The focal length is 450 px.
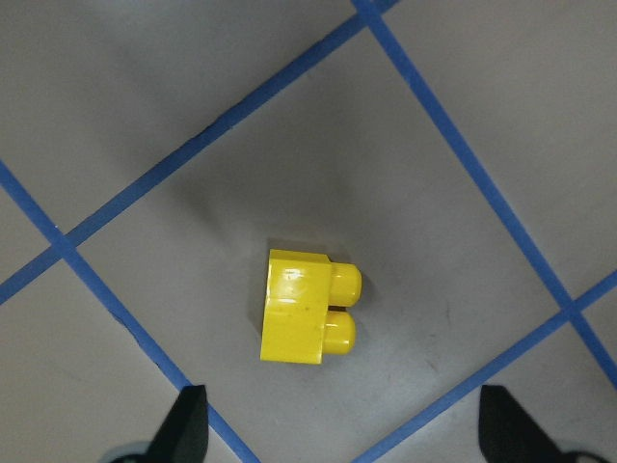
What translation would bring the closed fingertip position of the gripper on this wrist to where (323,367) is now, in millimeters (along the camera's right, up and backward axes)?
(-4, -33, -142)

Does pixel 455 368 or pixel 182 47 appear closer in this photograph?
pixel 182 47

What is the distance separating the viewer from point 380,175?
0.283 metres

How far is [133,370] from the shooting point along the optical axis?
0.293 metres

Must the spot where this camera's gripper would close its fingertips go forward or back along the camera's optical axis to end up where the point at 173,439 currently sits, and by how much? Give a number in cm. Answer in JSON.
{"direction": "back", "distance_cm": 4.7}

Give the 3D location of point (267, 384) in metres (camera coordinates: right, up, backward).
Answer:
(-0.029, -0.102, -0.301)

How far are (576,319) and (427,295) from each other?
0.107 metres

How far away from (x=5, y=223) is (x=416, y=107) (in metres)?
0.263

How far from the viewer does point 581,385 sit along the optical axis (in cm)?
31.4

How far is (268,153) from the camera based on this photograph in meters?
0.277

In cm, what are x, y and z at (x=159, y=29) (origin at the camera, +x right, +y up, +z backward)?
(-8.9, 12.0, -26.3)

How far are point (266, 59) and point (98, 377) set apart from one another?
0.229 metres

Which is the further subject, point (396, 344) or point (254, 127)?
point (396, 344)

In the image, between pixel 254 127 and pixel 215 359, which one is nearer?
pixel 254 127

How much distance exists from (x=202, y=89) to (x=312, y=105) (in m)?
0.067

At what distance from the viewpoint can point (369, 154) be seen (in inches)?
11.04

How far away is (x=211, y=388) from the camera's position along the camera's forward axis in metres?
0.298

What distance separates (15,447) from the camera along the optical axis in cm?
29.7

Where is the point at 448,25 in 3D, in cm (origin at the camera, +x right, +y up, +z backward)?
(8.4, 12.6, -27.2)

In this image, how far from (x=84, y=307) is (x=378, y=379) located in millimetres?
199

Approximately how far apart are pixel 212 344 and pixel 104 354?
7.0 centimetres

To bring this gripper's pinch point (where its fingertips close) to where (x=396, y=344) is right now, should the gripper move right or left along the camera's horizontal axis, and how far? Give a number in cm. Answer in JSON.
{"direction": "right", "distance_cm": 4.5}

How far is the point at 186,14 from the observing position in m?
0.262

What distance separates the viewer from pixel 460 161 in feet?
0.933

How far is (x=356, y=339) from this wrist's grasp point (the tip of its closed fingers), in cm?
14.2
